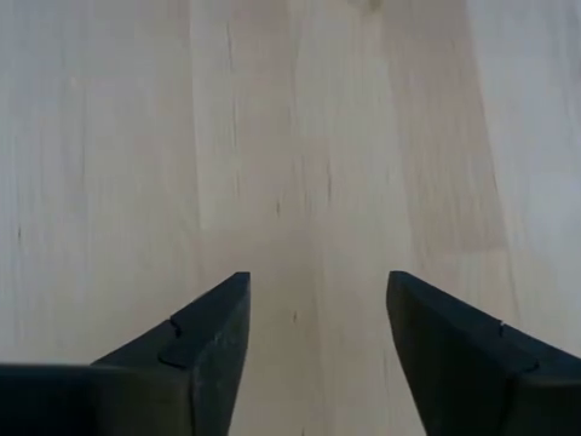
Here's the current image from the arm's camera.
What depth does the camera see pixel (363, 291) at? Roughly is fine.

Maybe 167 millimeters.

How far off is pixel (510, 316) from whoever took this picture? Roughly is fine.

That's 177 millimeters.

Along the viewing direction, how far away is pixel (26, 267)? Roughly is fine.

It's 145 millimeters away.

What's nearer the camera in this picture, pixel (448, 284) or pixel (420, 379)?

Looks like pixel (420, 379).

Find the depth of pixel (33, 64). Roughly is fine.

The camera is 159 millimeters from pixel (33, 64).

How far is pixel (558, 305) from where the picture was taken? Roughly is fine.

Maybe 182 millimeters.

